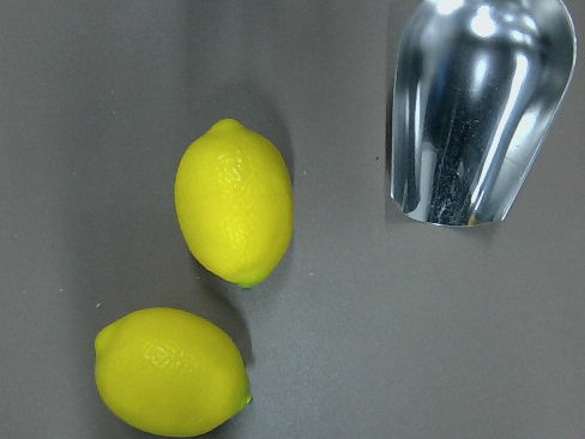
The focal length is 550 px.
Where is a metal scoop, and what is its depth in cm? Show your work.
Pixel: (486, 61)
Edge pixels: (403, 37), (559, 104)
Apparent size = √((559 − 403)² + (104 − 37)²) = 170 px
Actual size ≈ 9.6 cm
Depth = focal length × actual size / apparent size = 550 × 9.6 / 170 = 31.1 cm
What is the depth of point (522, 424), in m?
0.37
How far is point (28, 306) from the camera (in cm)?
34.8
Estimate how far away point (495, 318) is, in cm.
35.9
